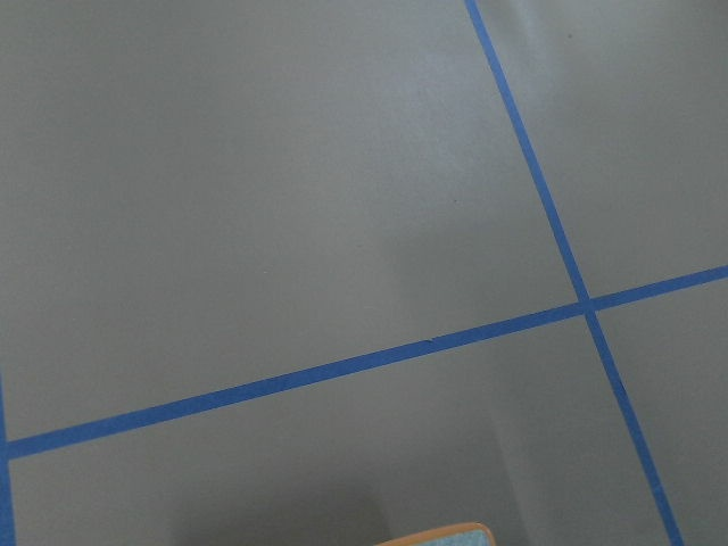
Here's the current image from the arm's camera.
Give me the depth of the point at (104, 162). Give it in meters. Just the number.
0.363

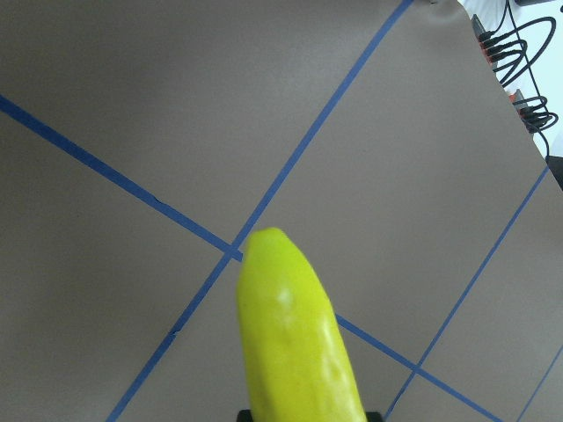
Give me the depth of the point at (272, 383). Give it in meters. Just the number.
0.150

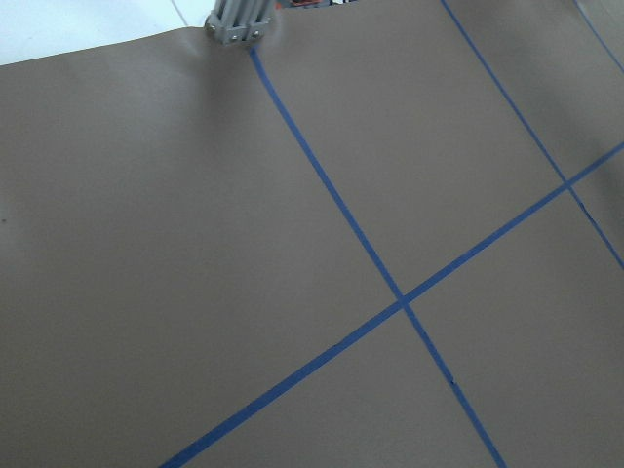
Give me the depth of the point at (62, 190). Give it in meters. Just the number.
0.407

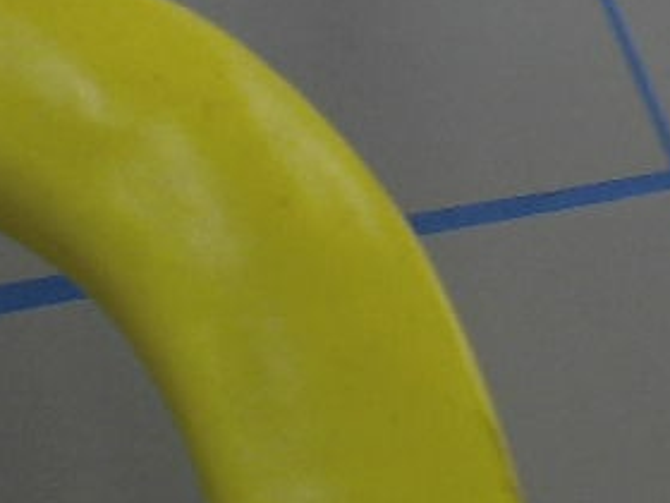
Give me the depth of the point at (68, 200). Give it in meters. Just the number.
0.098

